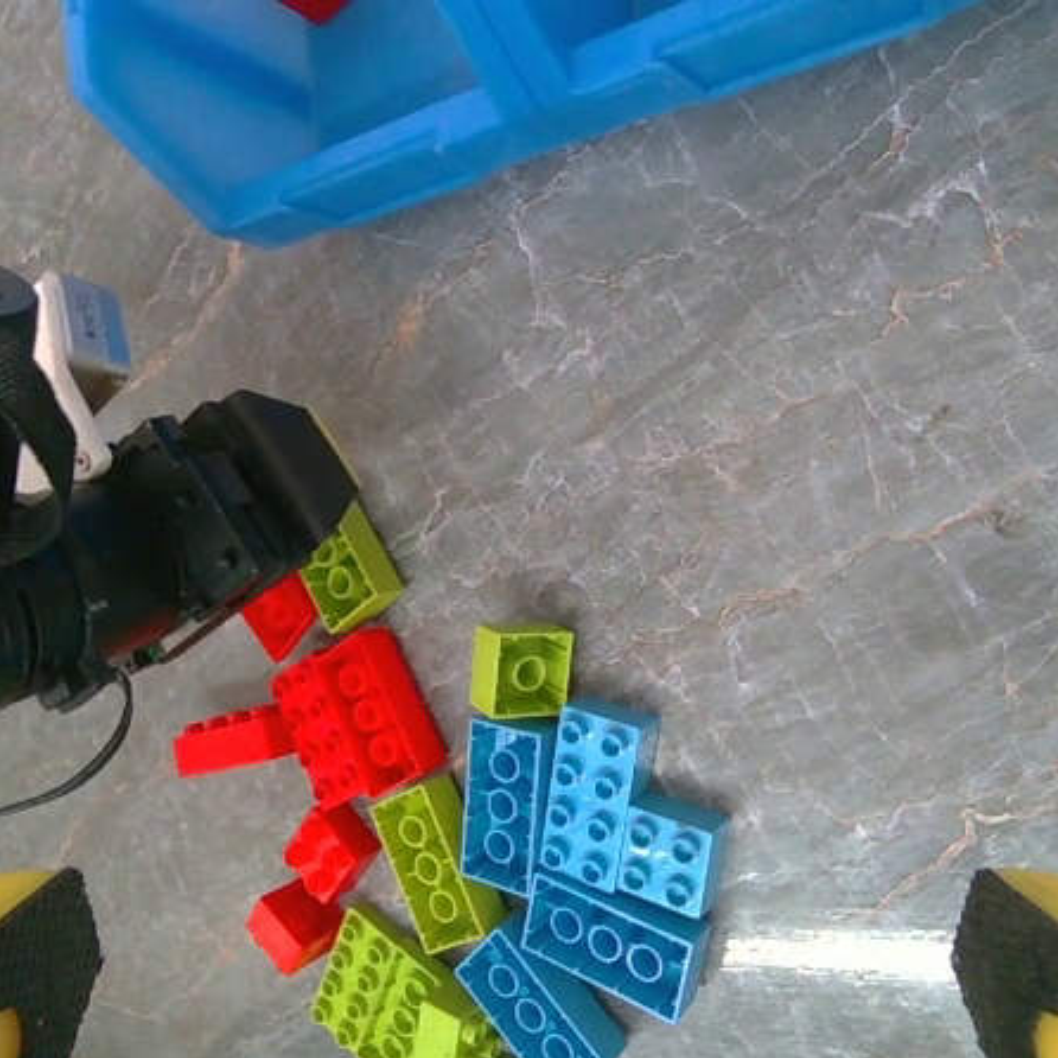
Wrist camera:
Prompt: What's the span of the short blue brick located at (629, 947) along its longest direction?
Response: 0.068 m end to end.

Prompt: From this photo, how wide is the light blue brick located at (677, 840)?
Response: My estimate is 0.034 m.

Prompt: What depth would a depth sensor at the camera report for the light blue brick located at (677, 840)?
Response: 0.314 m from the camera.

